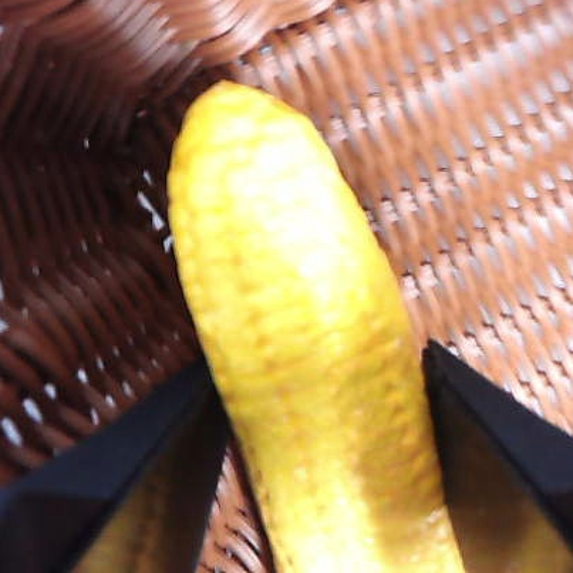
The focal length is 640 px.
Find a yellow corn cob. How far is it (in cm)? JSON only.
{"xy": [290, 285], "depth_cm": 11.9}
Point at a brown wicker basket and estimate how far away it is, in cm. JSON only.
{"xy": [546, 178], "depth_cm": 18.1}
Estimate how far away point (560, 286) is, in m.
0.189
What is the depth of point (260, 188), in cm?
11.9
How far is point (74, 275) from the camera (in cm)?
15.2
